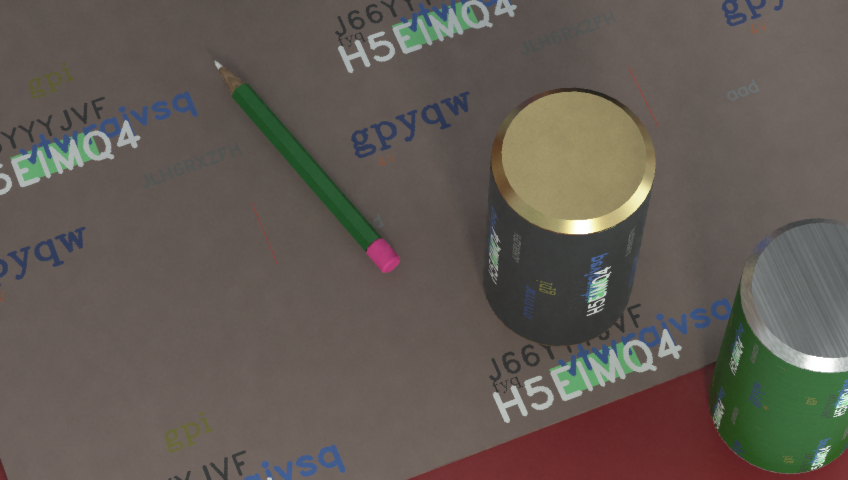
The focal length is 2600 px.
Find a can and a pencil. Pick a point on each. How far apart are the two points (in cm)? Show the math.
Can: pixel (566, 215), depth ≈ 102.7 cm
Pencil: pixel (311, 172), depth ≈ 116.0 cm
Offset in the image plane ≈ 10.8 cm
Depth offset = 116.0 - 102.7 = 13.3 cm
Straight-line distance = √(offset in the image plane² + depth offset²) = √(10.8² + 13.3²) = 17.1 cm
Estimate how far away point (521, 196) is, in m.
1.030
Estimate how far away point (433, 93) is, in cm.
118.8
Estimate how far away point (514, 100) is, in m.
1.187
